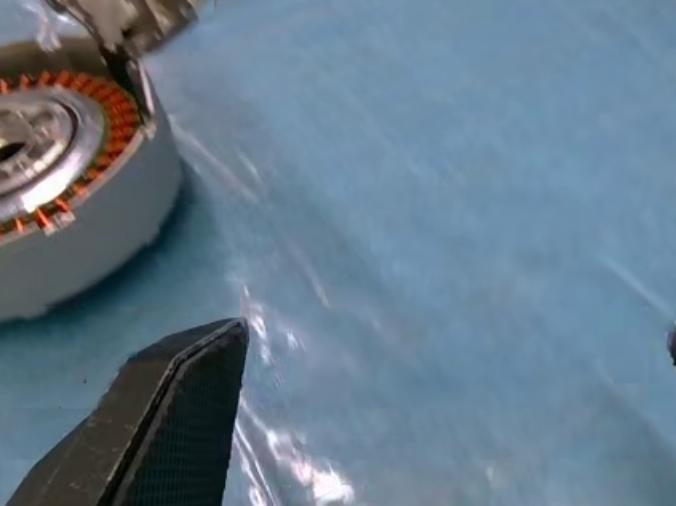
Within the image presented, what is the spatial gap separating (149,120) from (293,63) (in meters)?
0.09

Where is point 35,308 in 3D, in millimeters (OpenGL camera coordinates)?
(-77, -15, -167)

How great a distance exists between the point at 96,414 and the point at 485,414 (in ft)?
0.32

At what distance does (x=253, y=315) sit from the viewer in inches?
6.75

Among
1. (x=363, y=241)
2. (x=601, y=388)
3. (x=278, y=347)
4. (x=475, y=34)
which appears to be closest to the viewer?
(x=601, y=388)

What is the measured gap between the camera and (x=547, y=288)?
16.4cm

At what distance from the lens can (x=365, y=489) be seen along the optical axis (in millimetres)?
136

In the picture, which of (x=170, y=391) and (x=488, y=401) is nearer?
(x=170, y=391)

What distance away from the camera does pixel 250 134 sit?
22.4 cm

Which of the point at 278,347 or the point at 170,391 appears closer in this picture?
the point at 170,391

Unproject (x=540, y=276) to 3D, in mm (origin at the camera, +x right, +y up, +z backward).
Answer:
(54, -7, -167)

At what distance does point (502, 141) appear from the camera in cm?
20.5

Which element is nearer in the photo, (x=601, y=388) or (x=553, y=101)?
(x=601, y=388)

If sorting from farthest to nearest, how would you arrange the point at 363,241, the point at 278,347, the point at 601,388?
the point at 363,241 → the point at 278,347 → the point at 601,388

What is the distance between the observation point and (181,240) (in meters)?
0.19

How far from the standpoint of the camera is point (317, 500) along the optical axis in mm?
136

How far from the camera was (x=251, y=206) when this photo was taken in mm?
199

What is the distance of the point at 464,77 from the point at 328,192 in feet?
0.24

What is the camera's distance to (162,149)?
0.586 feet

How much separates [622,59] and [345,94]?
0.10 m

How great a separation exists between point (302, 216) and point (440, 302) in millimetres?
52

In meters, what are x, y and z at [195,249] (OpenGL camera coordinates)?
(-0.041, 0.000, -0.190)
